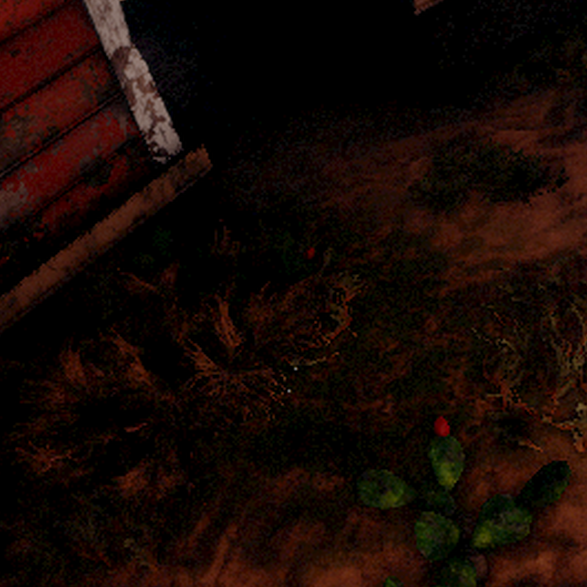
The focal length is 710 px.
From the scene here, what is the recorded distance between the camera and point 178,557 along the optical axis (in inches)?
101

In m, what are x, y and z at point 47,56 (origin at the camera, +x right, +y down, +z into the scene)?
(-1.06, -0.98, 3.16)

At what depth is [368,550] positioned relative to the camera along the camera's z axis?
238 centimetres

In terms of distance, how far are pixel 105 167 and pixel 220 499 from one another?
5.58 feet

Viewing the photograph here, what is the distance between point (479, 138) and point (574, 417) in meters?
2.23

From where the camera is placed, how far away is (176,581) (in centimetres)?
247

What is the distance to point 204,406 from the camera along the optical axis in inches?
111

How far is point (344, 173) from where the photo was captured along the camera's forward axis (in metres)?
4.51

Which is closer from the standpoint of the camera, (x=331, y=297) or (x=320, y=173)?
(x=331, y=297)

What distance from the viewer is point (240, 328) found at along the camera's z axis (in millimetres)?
3071

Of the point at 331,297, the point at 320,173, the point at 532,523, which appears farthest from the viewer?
the point at 320,173

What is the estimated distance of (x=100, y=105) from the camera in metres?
3.37

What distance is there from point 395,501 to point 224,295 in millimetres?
1422

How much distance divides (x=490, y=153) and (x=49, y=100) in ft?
7.36

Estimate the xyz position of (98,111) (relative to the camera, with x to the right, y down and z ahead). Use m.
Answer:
(-0.91, -0.80, 3.39)

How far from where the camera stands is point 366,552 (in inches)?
93.5

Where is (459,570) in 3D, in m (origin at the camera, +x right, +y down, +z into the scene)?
(0.49, 0.83, 2.04)

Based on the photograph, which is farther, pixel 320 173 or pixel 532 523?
pixel 320 173

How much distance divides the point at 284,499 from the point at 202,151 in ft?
6.18

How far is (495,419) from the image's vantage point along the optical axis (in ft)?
8.66

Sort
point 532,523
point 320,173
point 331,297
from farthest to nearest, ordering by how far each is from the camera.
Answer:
point 320,173
point 331,297
point 532,523

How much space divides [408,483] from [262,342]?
0.86 m

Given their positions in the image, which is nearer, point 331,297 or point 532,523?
point 532,523
